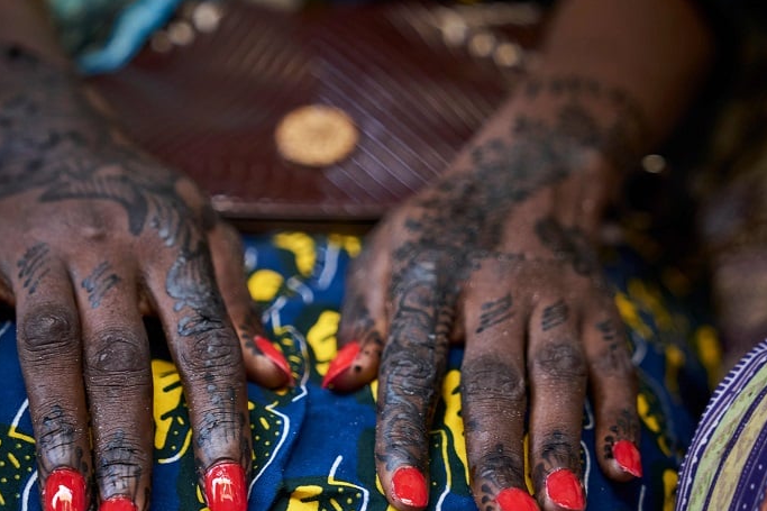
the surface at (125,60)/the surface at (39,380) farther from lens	the surface at (125,60)
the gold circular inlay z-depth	59 cm
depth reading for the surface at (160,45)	63 cm
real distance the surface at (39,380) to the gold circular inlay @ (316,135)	22 cm
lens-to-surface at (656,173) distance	60 cm
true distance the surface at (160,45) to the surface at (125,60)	2 cm
